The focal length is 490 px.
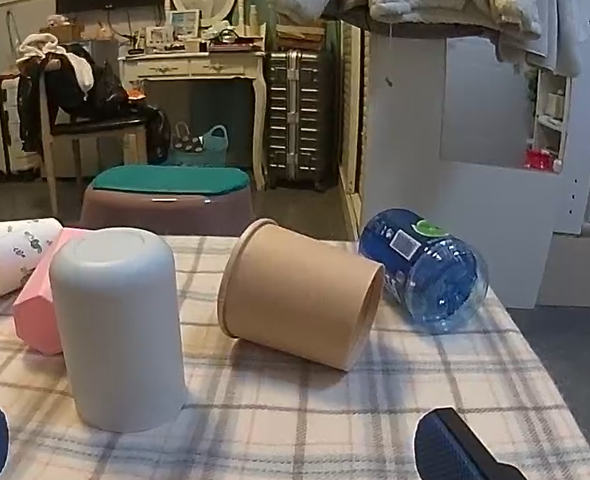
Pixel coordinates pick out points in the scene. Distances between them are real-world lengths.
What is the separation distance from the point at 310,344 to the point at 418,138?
108.3cm

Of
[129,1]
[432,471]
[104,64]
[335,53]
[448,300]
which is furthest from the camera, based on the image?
[129,1]

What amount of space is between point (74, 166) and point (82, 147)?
11.8 centimetres

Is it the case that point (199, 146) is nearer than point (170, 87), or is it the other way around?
point (199, 146)

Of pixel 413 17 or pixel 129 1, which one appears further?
pixel 129 1

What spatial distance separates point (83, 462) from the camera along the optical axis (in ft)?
0.74

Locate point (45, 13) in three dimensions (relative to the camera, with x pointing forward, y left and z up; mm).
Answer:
(2578, 1511, 1467)

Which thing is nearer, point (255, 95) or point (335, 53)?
point (335, 53)

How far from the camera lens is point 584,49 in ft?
3.84

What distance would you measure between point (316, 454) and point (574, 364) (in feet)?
4.06

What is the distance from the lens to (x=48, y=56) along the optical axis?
5.281 ft

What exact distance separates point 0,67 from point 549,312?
338.0cm

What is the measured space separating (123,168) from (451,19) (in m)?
0.82

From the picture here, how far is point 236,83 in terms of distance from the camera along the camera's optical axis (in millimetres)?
2504

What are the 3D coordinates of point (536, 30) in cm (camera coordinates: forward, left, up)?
(96.4, -57.3, 47.8)

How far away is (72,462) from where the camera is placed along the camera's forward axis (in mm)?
222

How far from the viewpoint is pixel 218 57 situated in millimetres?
2292

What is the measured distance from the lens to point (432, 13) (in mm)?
1022

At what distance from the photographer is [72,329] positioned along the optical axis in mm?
231

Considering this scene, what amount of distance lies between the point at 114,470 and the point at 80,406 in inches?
1.98

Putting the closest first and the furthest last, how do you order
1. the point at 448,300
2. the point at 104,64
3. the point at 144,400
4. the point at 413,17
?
the point at 144,400 → the point at 448,300 → the point at 413,17 → the point at 104,64

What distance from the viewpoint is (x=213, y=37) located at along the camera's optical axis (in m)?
2.35

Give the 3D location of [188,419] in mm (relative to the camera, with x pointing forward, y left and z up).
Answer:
(266, 60, -104)
